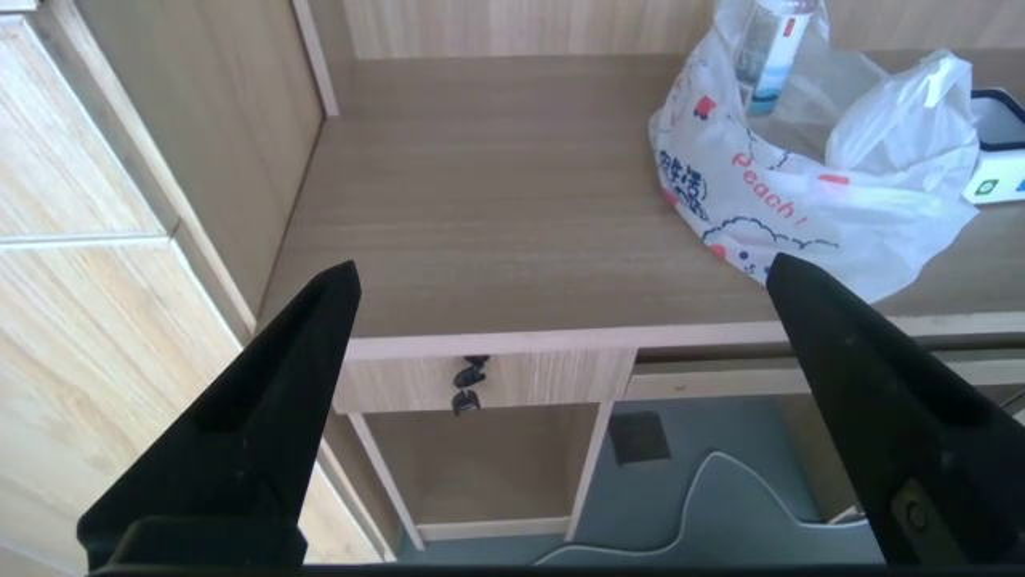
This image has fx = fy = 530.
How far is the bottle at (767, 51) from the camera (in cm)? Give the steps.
Real span ≈ 5.1 cm
Edges: (743, 41), (792, 61)
Apparent span = √((792 − 743)² + (61 − 41)²) = 53 px
Distance from the camera = focal length × real span / apparent span = 530 × 5.1 / 53 = 51.0 cm
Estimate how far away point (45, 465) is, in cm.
57.7
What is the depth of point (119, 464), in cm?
58.0
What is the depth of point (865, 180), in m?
0.385
